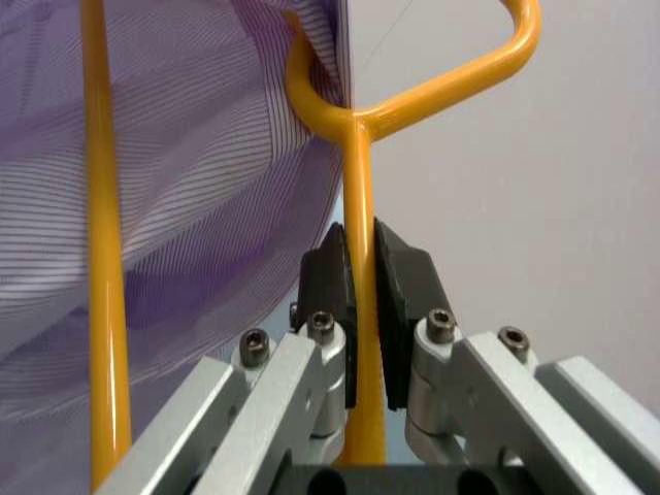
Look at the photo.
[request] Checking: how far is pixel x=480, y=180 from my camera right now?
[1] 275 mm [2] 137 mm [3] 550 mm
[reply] [3]
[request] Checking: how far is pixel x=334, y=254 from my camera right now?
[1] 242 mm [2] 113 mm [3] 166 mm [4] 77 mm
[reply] [2]
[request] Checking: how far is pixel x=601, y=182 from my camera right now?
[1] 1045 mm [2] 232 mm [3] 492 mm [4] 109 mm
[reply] [3]
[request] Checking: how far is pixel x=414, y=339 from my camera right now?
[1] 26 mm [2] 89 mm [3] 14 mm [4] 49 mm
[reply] [2]
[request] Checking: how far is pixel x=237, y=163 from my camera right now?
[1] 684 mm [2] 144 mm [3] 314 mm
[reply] [2]
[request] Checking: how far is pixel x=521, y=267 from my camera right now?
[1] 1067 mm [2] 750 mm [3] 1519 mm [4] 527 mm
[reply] [4]
